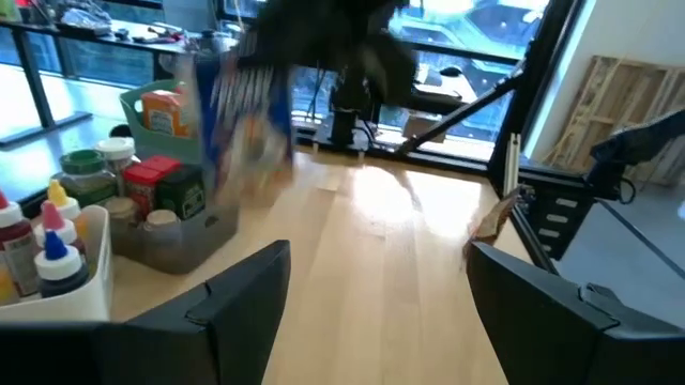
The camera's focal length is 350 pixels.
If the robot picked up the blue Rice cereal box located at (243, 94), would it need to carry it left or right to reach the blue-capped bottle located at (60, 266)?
left

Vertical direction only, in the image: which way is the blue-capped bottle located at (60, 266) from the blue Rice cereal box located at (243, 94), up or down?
down

